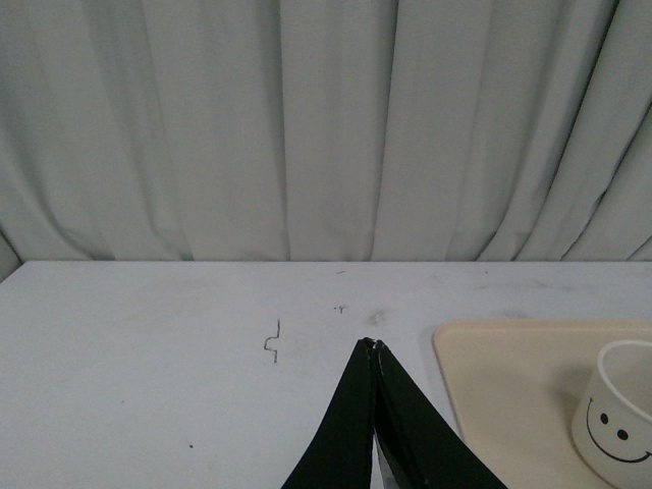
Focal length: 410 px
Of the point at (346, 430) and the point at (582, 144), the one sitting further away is the point at (582, 144).
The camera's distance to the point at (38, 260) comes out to 24.1 inches.
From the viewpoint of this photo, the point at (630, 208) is 21.3 inches away.
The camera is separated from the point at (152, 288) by 21.7 inches.
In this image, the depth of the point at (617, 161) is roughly 19.9 inches.
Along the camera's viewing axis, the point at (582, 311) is 20.2 inches out.
